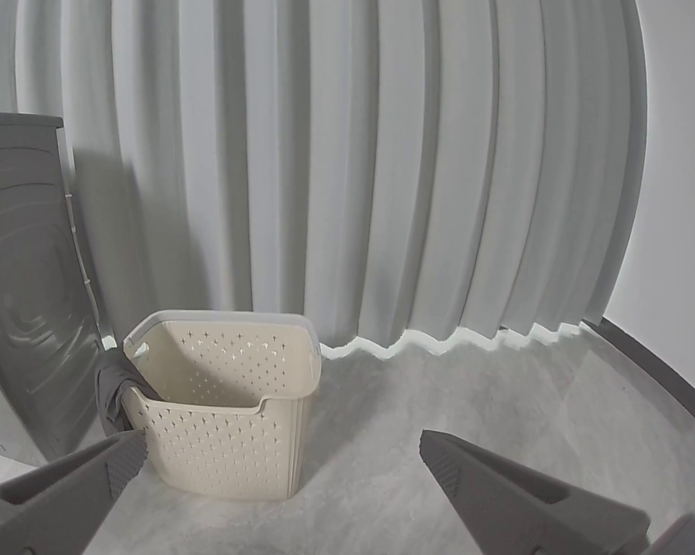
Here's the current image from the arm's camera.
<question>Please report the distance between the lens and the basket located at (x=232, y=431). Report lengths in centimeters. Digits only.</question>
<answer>43.1</answer>
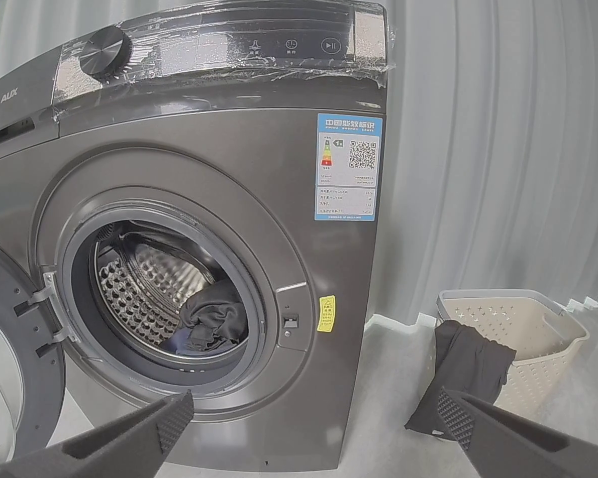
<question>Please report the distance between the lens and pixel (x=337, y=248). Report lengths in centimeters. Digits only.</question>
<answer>29.4</answer>
